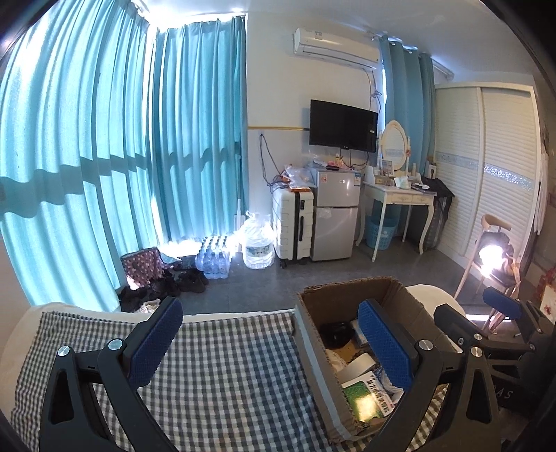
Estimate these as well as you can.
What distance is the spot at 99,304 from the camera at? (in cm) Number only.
89.5
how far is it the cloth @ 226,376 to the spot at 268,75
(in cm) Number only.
208.9
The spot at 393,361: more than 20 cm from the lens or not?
Nope.
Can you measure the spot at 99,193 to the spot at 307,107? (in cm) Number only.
180.1
